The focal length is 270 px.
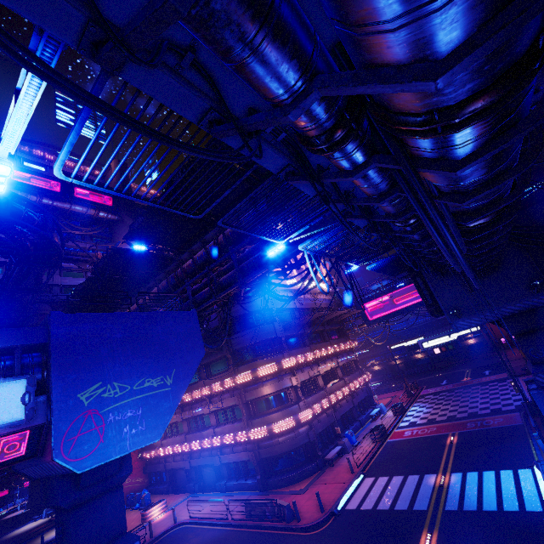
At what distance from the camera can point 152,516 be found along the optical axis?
81.4ft

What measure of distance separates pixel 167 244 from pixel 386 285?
32.7 m

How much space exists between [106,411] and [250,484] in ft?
60.9

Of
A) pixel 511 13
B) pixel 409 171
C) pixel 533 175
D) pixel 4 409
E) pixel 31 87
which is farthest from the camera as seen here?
pixel 533 175

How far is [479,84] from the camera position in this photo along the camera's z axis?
8.59 feet

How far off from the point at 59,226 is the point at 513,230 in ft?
97.8

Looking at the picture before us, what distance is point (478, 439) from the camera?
64.9 feet

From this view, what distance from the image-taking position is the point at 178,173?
13.8 m

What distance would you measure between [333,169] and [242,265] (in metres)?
11.6

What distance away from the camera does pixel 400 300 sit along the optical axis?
131ft

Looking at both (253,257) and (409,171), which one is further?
(253,257)

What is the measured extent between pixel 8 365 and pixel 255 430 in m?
18.8

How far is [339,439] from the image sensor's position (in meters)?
25.8

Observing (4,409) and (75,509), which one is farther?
(75,509)

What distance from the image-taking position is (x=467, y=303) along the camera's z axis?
1892 cm

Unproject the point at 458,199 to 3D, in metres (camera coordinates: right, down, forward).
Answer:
(3.42, -1.33, 4.99)

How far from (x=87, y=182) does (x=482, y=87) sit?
18.7 ft

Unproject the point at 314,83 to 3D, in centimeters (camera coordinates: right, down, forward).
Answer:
(46, -204, 295)

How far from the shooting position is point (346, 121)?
3.65m

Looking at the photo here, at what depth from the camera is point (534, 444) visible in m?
16.3

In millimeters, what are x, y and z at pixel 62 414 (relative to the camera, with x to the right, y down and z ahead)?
(-7830, 5320, 10164)

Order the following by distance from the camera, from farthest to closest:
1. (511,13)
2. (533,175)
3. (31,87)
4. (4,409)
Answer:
1. (533,175)
2. (4,409)
3. (31,87)
4. (511,13)

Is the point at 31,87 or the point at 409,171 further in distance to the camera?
the point at 409,171
